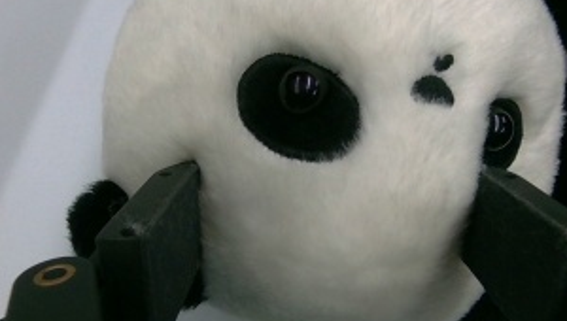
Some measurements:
In the depth comparison of pixel (526, 314) and pixel (0, 157), the closer one is pixel (526, 314).
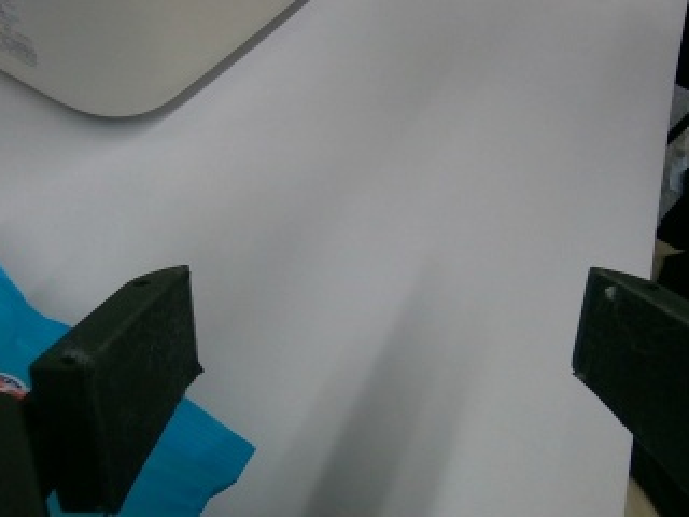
In the depth comparison of pixel (403, 294) and pixel (61, 324), the closer one is pixel (61, 324).
